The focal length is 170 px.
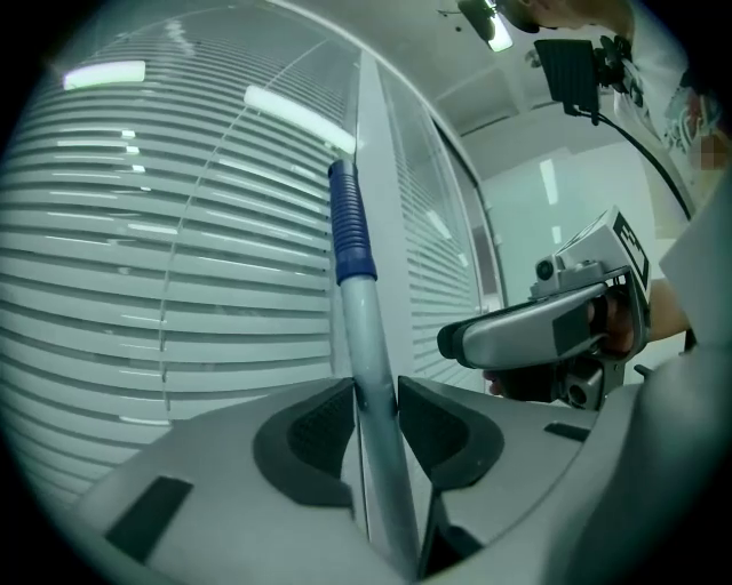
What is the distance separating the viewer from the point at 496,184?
49.04 inches

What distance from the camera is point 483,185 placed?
4.475ft

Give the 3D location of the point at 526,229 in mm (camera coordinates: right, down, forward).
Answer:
(1222, -493, 1050)

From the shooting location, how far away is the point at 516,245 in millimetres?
1118

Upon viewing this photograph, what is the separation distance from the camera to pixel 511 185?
3.705 ft

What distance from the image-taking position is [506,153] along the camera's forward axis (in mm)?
1126

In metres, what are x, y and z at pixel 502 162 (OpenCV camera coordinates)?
(1.232, -1.218, 1.166)

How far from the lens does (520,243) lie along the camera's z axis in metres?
1.087

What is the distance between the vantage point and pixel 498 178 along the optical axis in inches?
48.48

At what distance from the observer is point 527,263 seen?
1.037 metres
